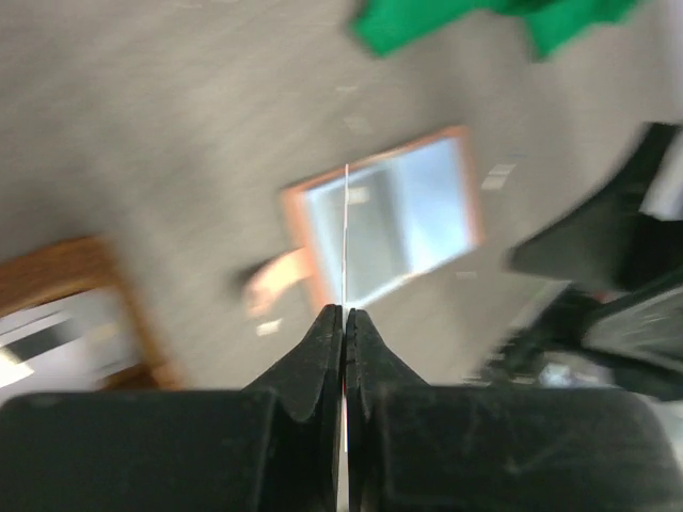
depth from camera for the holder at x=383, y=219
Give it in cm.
Along the camera's viewing axis, the holder at x=383, y=219 is 33.9 cm out.
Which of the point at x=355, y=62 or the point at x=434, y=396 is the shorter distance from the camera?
Of the point at x=355, y=62 and the point at x=434, y=396, the one in front from the camera's view is the point at x=434, y=396.
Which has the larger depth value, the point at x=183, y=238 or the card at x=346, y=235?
Between the card at x=346, y=235 and the point at x=183, y=238, the one that lies farther from the camera is the card at x=346, y=235.
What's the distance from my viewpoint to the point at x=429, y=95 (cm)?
Measured from the camera, the point at x=429, y=95 is 33.5 cm away.
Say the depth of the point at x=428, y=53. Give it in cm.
Along the camera's viewing axis, the point at x=428, y=53 is 32.6 cm out.
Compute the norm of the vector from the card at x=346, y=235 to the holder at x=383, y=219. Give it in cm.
The real-world distance between the card at x=346, y=235 and the holder at x=383, y=219 is approximately 3.2 cm.
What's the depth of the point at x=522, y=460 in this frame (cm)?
From the look of it, the point at x=522, y=460 is 3.0 cm from the camera.
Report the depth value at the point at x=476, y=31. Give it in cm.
From the viewpoint of this photo, the point at x=476, y=31 is 34.1 cm away.
